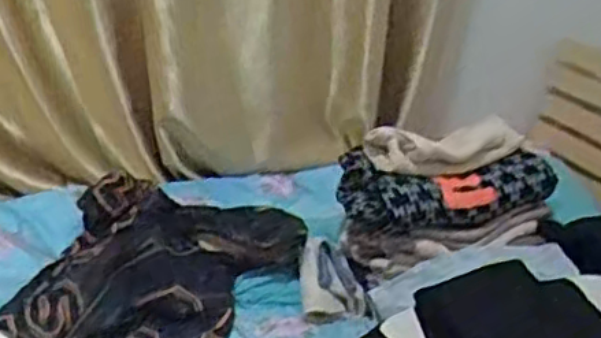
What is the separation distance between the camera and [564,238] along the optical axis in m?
1.809

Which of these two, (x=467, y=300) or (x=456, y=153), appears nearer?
(x=467, y=300)

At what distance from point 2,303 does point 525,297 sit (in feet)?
3.119

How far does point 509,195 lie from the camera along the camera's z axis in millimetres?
1732

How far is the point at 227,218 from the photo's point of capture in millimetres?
1671

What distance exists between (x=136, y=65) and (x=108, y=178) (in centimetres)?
30.0

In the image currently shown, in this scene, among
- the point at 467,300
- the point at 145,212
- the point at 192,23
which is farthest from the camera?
the point at 192,23

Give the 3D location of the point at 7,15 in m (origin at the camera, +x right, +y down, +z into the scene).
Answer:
(-0.602, -0.316, 1.708)

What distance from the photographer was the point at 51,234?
1.686 m

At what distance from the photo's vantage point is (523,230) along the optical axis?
174.2cm

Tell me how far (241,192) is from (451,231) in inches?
20.29

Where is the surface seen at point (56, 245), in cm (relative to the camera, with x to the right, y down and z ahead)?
(-49.0, 15.3, 165.3)

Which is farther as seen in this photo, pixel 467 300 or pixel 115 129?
pixel 115 129

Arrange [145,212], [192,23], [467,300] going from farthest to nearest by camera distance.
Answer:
1. [192,23]
2. [145,212]
3. [467,300]

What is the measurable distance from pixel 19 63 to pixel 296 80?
647 mm

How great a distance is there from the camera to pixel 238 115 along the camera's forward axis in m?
1.962

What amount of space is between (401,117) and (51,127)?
82.5 centimetres

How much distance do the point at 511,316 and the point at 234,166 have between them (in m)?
0.812

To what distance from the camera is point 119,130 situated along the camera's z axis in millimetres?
1868

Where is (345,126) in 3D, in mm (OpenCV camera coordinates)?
(106, -100, 2030)

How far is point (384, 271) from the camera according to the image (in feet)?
5.257

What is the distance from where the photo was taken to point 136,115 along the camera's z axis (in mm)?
1873

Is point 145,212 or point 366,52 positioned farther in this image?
point 366,52
